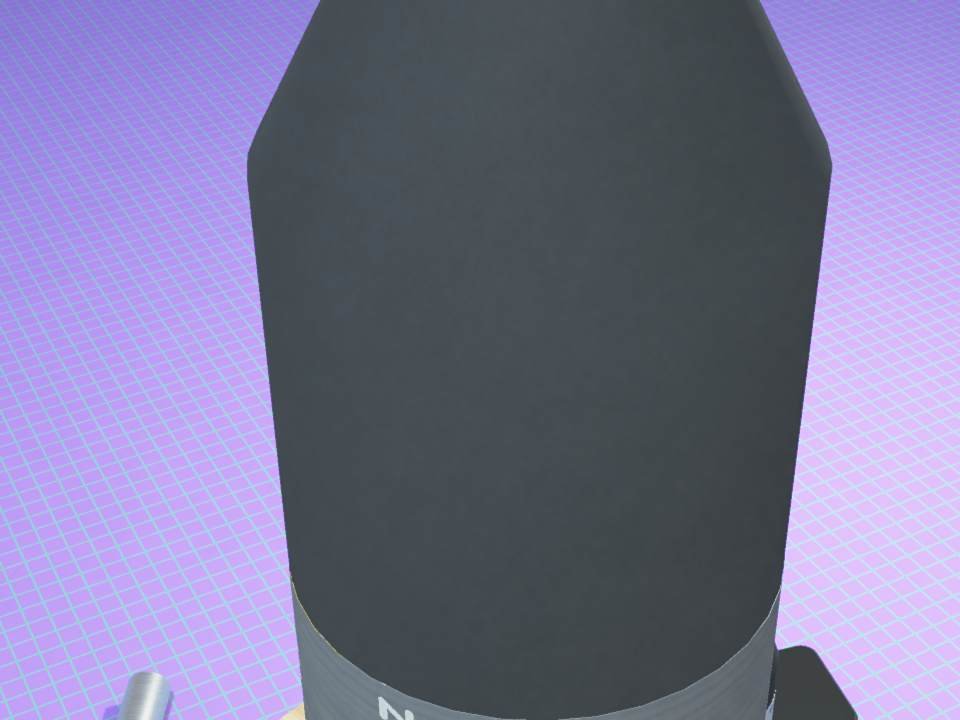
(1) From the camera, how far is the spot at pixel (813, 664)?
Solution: Depth: 102.9 centimeters.
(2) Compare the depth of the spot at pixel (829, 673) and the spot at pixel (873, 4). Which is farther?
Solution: The farther one is the spot at pixel (873, 4).
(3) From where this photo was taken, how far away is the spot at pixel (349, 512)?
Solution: Depth: 24.6 centimeters.
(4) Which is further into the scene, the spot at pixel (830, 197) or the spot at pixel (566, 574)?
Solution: The spot at pixel (830, 197), I'd say.
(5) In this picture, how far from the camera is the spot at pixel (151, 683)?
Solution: Around 100.0 centimeters.
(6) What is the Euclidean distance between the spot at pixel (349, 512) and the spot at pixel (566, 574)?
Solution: Roughly 3.4 centimeters.
